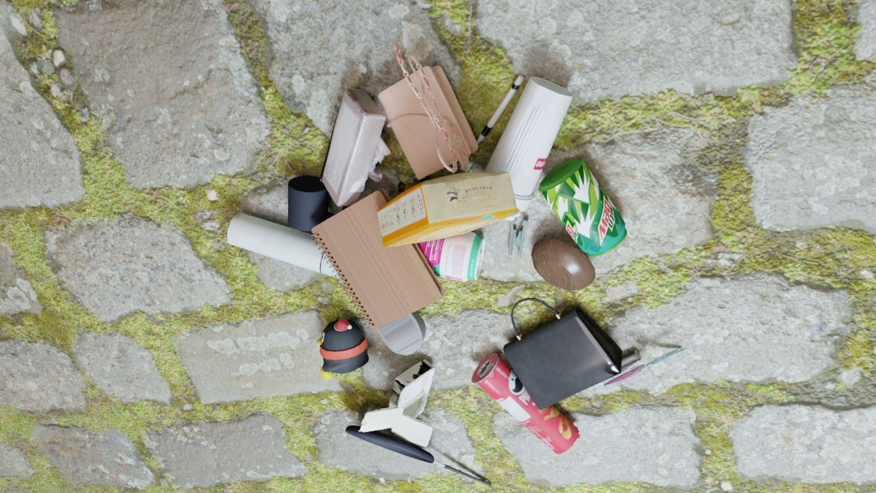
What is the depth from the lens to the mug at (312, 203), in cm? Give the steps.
Edges: (309, 175), (309, 232)
Physical span across the line of sight ≈ 10.3 cm
Span in pixels = 232 - 175 = 57 px
Focal length ≈ 630 px
Depth = focal length · physical span / span in pixels = 630 · 10.3 / 57 = 113.8 cm
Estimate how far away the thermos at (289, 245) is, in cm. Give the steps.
Edges: (227, 230), (331, 263)
Physical span across the line of sight ≈ 20.8 cm
Span in pixels = √((331 - 227)² + (263 - 230)²) = 109 px
Depth = focal length · physical span / span in pixels = 630 · 20.8 / 109 = 120.2 cm
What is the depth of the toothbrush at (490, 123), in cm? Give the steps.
Edges: (517, 75), (473, 171)
Physical span across the line of sight ≈ 17.2 cm
Span in pixels = √((517 - 473)² + (171 - 75)²) = 106 px
Depth = focal length · physical span / span in pixels = 630 · 17.2 / 106 = 102.2 cm
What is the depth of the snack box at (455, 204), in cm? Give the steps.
Edges: (377, 221), (513, 191)
Physical span across the line of sight ≈ 21.1 cm
Span in pixels = √((513 - 377)² + (221 - 191)²) = 139 px
Depth = focal length · physical span / span in pixels = 630 · 21.1 / 139 = 95.6 cm
